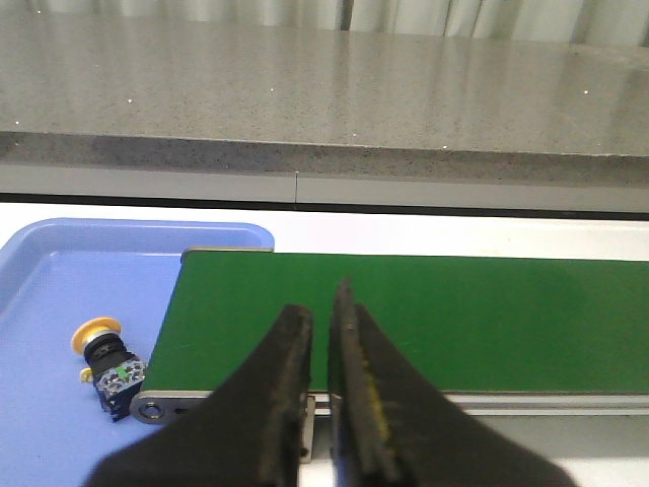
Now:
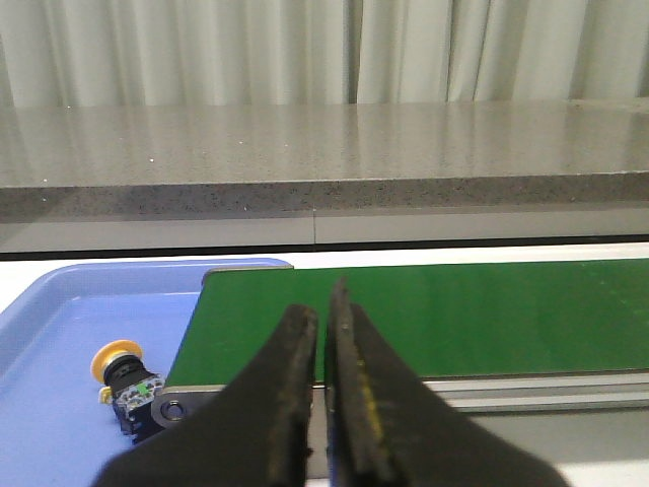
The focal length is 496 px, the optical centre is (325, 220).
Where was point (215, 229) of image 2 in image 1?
[195, 184]
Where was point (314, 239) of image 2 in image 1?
[295, 199]
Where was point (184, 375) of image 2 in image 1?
[162, 375]
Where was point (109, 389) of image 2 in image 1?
[89, 370]
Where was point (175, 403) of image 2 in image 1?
[153, 405]
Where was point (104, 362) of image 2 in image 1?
[85, 339]
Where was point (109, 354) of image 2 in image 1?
[89, 331]
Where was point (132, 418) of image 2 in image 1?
[112, 401]
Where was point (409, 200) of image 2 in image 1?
[392, 168]
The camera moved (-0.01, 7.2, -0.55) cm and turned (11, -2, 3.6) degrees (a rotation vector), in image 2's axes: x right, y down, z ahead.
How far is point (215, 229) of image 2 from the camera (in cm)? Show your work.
Match in image 1: (195, 184)
Lens distortion: small
Corrected for the turn = (195, 184) rotated by (-11, 2, -3.6) degrees = (214, 287)
Shift in y = 287 - 229 = 58 px
Pixels from centre = 287 - 220 = 67 px
Depth = (focal length × move down - pixels from centre × move ahead) / shift = (496 × 7.2 - 67 × (-0.55)) / 58 = (3571.2 - (-36.85)) / 58 = 3608.05 / 58 = 62.2 cm
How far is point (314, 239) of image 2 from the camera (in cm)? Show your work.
Match in image 1: (295, 199)
Lens distortion: small
Corrected for the turn = (295, 199) rotated by (-11, 2, -3.6) degrees = (314, 296)
Shift in y = 296 - 239 = 57 px
Pixels from centre = 296 - 220 = 76 px
Depth = (focal length × move down - pixels from centre × move ahead) / shift = (496 × 7.2 - 76 × (-0.55)) / 57 = (3571.2 - (-41.8)) / 57 = 3613 / 57 = 63.4 cm
